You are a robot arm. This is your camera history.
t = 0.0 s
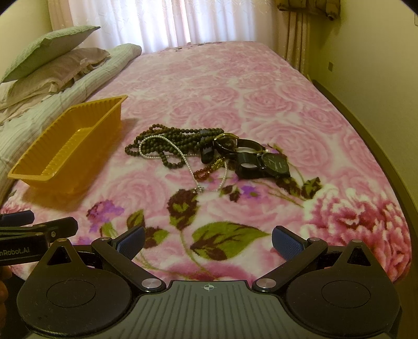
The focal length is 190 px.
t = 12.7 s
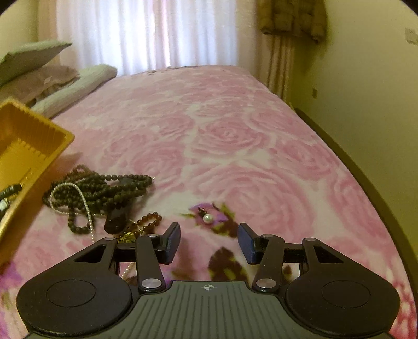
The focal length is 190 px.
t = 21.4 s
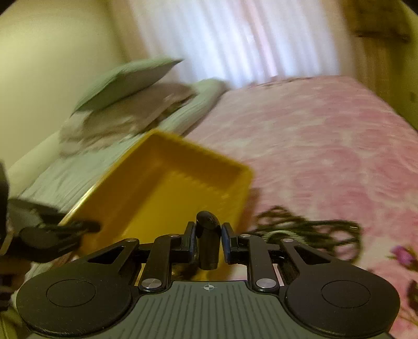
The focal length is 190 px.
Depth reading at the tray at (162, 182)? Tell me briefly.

Around 36 centimetres.

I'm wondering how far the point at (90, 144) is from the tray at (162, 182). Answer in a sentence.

My estimate is 66 centimetres.

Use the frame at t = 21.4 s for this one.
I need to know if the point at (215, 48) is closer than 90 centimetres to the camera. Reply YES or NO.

NO.

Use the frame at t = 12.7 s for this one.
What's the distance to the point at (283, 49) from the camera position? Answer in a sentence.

I'd estimate 145 centimetres.

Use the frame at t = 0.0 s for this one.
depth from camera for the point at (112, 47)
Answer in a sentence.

I'd estimate 153 centimetres.

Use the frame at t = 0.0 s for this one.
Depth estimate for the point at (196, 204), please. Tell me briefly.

24 centimetres from the camera.

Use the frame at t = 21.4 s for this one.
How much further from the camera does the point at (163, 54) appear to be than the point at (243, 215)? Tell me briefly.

Approximately 148 centimetres.

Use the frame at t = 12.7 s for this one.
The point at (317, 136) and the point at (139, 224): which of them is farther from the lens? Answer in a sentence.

The point at (317, 136) lies farther out.

